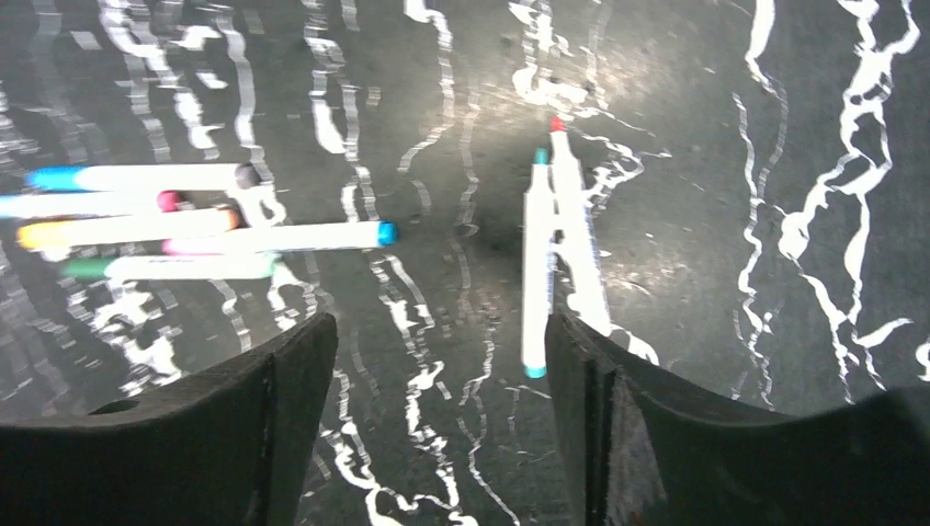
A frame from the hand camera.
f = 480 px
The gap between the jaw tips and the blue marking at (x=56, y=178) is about 241 millimeters.
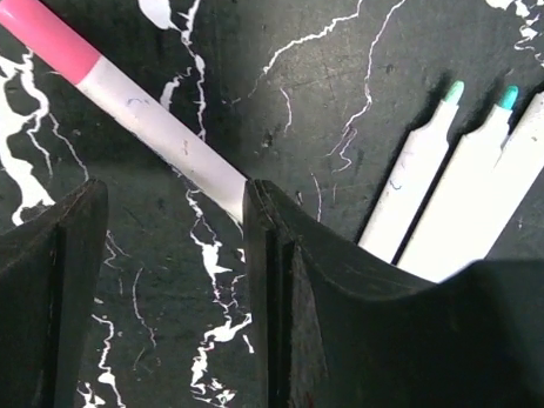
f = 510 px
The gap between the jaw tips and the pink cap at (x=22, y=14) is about 65 millimeters.
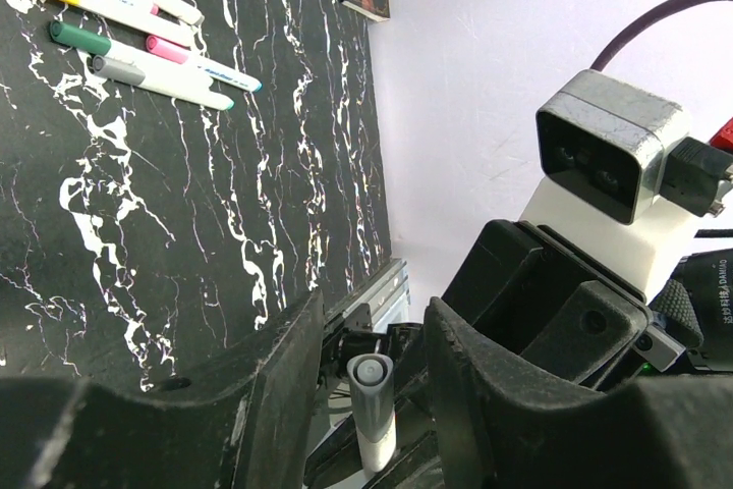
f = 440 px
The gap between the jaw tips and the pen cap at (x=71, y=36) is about 255 millimeters.
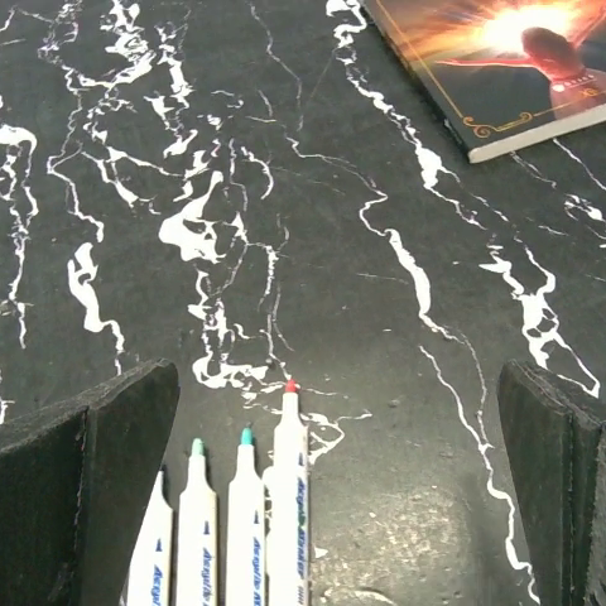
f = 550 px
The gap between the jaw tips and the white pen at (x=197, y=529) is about 90 millimeters.
